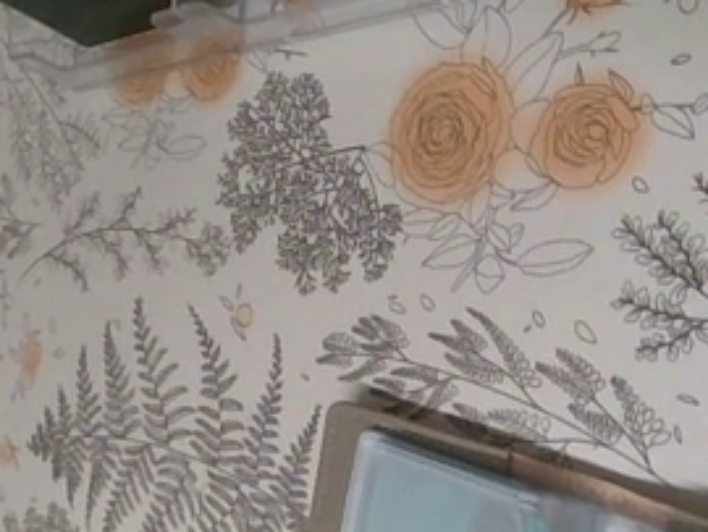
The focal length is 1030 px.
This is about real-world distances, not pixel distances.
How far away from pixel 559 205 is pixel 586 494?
70 mm

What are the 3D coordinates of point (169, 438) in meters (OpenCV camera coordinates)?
(-0.064, 0.060, 0.347)

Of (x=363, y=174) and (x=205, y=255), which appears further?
(x=205, y=255)

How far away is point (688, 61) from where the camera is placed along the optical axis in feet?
0.794

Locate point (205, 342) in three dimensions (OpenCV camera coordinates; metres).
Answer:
(-0.050, 0.026, 0.340)

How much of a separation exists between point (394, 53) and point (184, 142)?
93mm

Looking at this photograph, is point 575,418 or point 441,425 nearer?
point 575,418

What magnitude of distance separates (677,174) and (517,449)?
7.7 cm

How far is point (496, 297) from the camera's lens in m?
0.269

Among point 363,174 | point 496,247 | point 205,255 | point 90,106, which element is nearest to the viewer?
point 496,247

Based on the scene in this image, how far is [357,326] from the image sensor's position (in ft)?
0.976

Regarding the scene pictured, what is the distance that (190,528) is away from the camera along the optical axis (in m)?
0.335

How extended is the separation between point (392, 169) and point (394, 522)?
99mm

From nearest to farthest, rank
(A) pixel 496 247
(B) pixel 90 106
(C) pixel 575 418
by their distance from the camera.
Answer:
(C) pixel 575 418 → (A) pixel 496 247 → (B) pixel 90 106

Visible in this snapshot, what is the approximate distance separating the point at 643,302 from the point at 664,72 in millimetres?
54

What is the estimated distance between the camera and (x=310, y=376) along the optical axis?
0.307 m

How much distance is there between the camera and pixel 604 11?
258 mm

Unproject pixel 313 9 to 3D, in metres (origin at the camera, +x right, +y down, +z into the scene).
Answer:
(-0.013, -0.080, 0.323)

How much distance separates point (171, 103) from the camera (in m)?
0.366

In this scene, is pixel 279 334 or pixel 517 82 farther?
pixel 279 334

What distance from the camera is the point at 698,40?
0.241m

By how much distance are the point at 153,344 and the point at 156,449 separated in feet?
0.121

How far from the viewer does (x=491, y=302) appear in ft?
0.883
